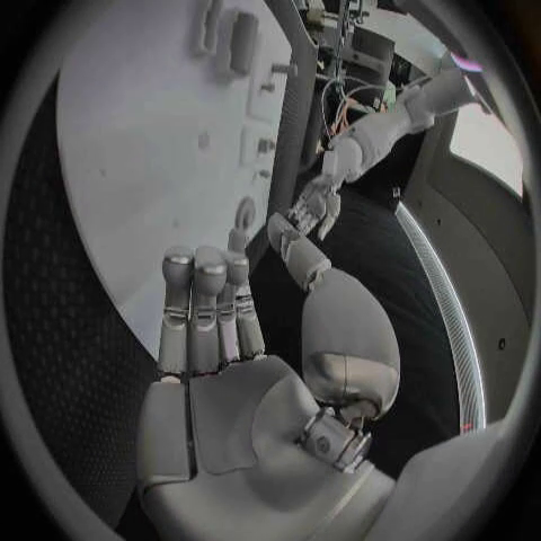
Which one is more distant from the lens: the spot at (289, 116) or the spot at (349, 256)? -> The spot at (349, 256).
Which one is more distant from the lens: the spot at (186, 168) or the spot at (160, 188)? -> The spot at (186, 168).
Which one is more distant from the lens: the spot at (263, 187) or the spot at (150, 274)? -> The spot at (263, 187).
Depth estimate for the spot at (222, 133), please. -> 159 millimeters.
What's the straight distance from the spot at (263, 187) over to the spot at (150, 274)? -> 290 millimeters.
